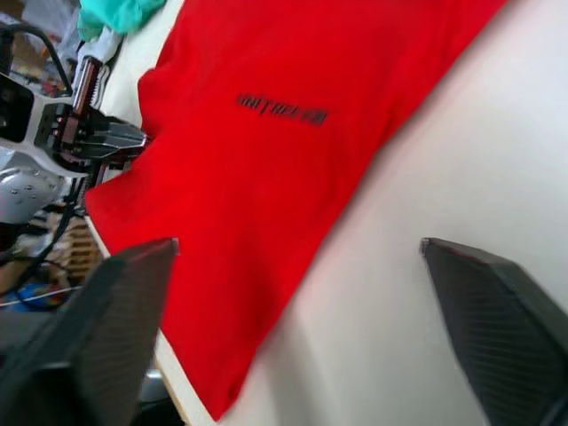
### camera to the point at (68, 123) longer than camera to the point at (512, 236)?
A: Yes
B: No
A: Yes

### Which is at a greater distance from the camera, the point at (382, 351) or the point at (141, 378)?
A: the point at (382, 351)
B: the point at (141, 378)
A: the point at (382, 351)

### Nearer to camera: the point at (19, 102), or the point at (382, 346)?
A: the point at (382, 346)
B: the point at (19, 102)
A: the point at (382, 346)

### Range to the point at (339, 273)?
A: 7.2 centimeters
B: 12.6 centimeters
B: 12.6 centimeters

### Based on this photo, what's the distance between the point at (141, 378) and the point at (339, 273)?
A: 5.0 centimeters
B: 7.3 centimeters
C: 3.4 centimeters
D: 10.7 centimeters
B: 7.3 centimeters

